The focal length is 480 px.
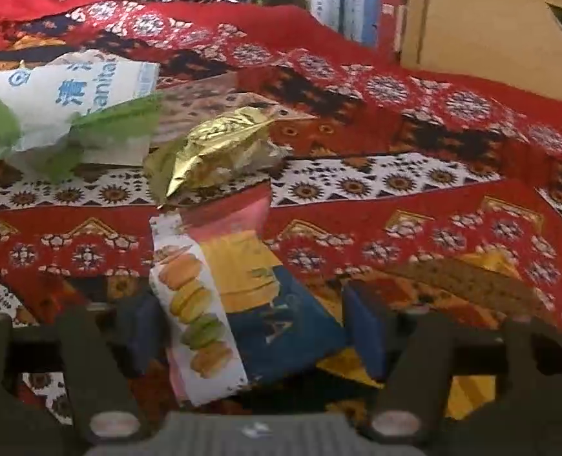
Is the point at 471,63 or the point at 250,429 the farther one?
the point at 471,63

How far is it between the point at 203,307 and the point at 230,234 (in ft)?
0.080

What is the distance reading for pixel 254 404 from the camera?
0.450 feet

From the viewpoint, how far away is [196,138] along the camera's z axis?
222 millimetres

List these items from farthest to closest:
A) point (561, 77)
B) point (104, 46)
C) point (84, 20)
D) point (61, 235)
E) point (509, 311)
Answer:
point (84, 20), point (104, 46), point (561, 77), point (61, 235), point (509, 311)

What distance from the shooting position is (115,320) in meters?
0.094

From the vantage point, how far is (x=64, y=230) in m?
0.200

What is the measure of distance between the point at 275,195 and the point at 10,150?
0.129 m

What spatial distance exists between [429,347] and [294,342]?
0.144ft

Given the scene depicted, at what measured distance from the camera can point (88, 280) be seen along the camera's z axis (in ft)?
0.595

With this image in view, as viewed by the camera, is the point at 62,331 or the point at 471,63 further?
the point at 471,63

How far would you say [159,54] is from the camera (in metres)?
0.331

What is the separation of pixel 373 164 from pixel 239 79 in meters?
0.113

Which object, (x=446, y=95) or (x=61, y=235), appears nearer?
(x=61, y=235)

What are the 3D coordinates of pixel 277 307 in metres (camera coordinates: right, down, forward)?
(-0.001, 0.021, 0.124)

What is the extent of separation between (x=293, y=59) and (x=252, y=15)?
0.058 meters

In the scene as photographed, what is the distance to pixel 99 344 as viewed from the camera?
79mm

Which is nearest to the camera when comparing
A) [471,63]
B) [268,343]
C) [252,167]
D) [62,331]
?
[62,331]

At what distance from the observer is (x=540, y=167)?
0.234 metres

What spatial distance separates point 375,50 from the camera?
32.7cm

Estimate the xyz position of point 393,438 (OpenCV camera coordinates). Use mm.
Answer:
(15, 28, 59)

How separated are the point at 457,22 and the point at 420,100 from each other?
5.9 cm

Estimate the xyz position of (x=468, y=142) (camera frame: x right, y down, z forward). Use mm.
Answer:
(105, -45, 250)
